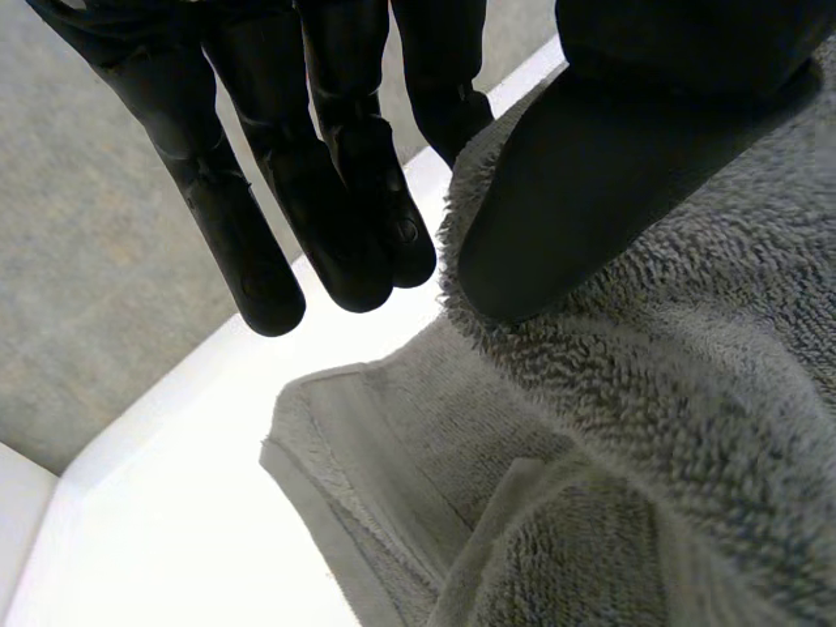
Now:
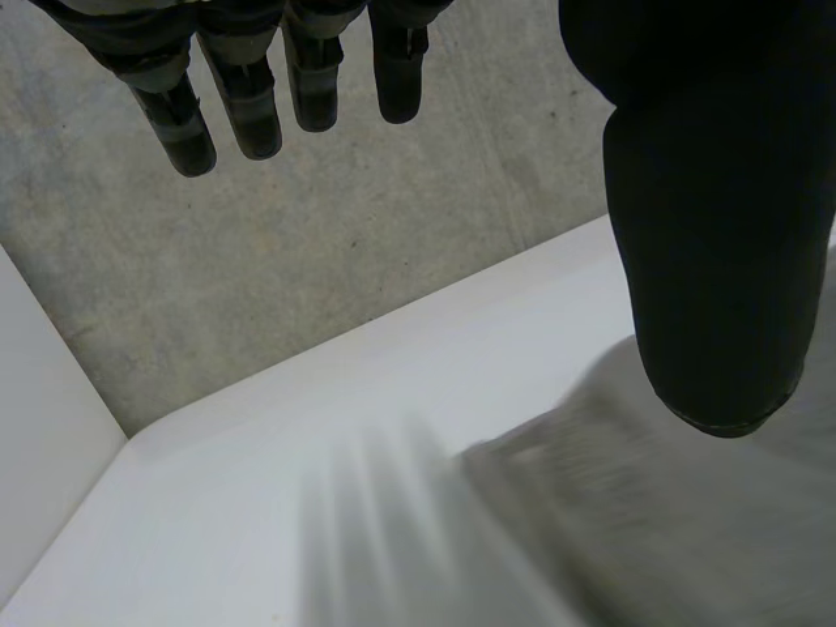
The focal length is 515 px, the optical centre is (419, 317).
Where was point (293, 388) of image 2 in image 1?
[199, 382]
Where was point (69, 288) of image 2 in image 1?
out of view
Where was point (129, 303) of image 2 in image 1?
[5, 352]
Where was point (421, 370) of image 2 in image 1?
[306, 332]
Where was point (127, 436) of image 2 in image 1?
[56, 474]
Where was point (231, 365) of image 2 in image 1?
[136, 376]
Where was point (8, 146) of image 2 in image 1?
out of view
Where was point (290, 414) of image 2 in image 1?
[202, 408]
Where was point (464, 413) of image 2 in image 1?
[346, 363]
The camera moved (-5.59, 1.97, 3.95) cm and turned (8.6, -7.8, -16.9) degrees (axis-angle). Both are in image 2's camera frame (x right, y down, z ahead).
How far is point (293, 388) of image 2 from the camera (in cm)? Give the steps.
Same point in image 1: (199, 382)
Lens distortion: small
With the camera's turn undone = (199, 382) rotated by (-8.6, 7.8, 16.9) degrees = (253, 401)
Parallax in x = 253 - 293 = -40 px
Pixels from centre = 253 - 419 = -166 px
Depth = (focal length · move right - pixels from centre · move ahead) / parallax = (515 · (-5.59) - (-166) · 3.95) / (-40) = (-2878.85 - (-655.7)) / (-40) = -2223.15 / (-40) = 55.6 cm
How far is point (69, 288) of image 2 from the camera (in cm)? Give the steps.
Same point in image 1: out of view, so can't triangulate
Depth by eye ≈ 59.5 cm
